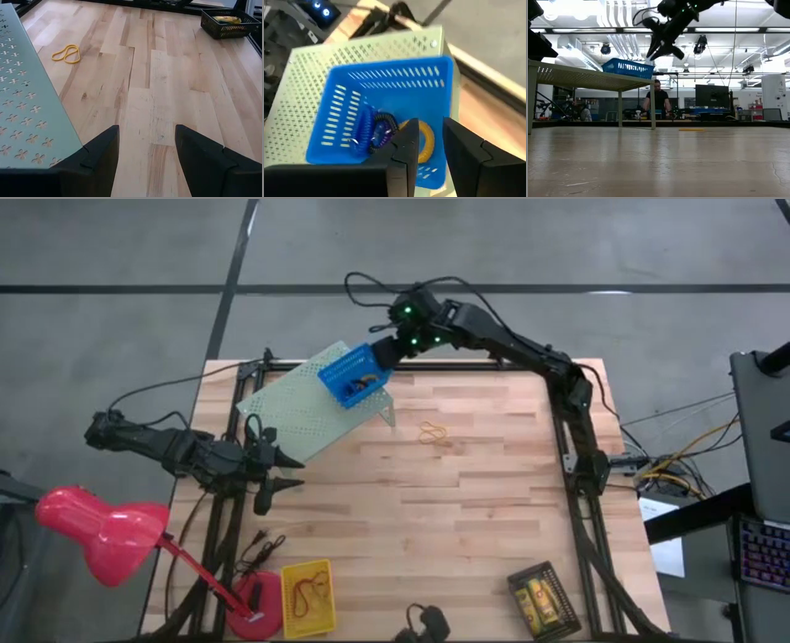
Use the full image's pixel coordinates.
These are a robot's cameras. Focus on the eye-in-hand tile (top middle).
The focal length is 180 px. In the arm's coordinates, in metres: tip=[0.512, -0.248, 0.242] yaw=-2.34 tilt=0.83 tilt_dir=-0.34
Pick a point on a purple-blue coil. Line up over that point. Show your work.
Purple-blue coil: pixel (371, 131)
Where the gripper would land: (463, 145)
Error right in the picture ≈ -0.104 m
Error up in the picture ≈ 0.019 m
Picture right, in the arm's axes = (cos(yaw), sin(yaw)) = (cos(-2.34), sin(-2.34)) = (-0.696, -0.718)
Picture up, in the arm's axes = (-sin(yaw), cos(yaw)) = (0.718, -0.696)
Move = error right · picture right + error up · picture up = -0.104 · (-0.696, -0.718) + 0.019 · (0.718, -0.696) = (0.086, 0.061) m
New position = tip + move = (0.512, -0.248) + (0.086, 0.061) = (0.598, -0.187) m
Length of the move = √(0.086² + 0.061²) = 0.105 m
Lined up already (within 0.02 m)? 0.105 ≥ 0.02, so no
